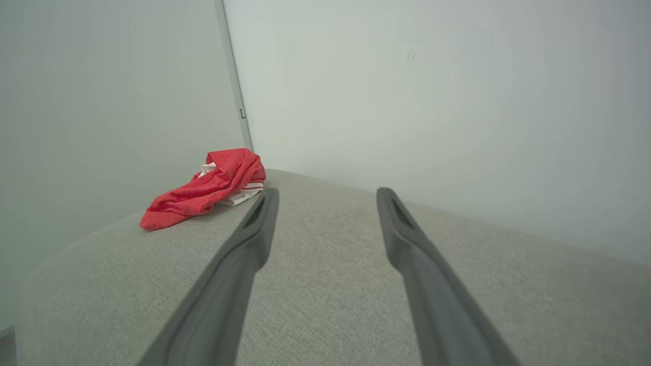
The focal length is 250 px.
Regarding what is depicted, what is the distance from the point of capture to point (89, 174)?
2.141 feet

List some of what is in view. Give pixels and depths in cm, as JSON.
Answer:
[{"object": "garment", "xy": [208, 188], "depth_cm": 45.2}]

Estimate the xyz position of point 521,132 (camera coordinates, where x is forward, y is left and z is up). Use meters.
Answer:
(0.462, -0.375, 0.091)

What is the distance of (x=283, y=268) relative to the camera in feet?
0.996

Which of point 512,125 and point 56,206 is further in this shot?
point 56,206

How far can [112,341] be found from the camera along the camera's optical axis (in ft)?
0.788

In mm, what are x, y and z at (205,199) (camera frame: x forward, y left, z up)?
(420, 202, -32)

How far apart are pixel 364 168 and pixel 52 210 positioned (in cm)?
83.3

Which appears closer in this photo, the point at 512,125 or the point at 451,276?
the point at 451,276

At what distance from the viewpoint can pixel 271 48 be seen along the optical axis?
78.4 centimetres

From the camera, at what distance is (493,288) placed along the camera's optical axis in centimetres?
25.7

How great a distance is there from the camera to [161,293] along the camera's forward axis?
0.287 m

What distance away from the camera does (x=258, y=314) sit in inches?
9.81

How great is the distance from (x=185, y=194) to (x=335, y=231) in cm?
28.0

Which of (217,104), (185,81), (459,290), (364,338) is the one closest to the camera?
(459,290)

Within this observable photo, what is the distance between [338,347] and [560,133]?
51.4 cm

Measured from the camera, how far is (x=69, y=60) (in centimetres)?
57.7

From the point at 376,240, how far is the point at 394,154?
0.355 metres
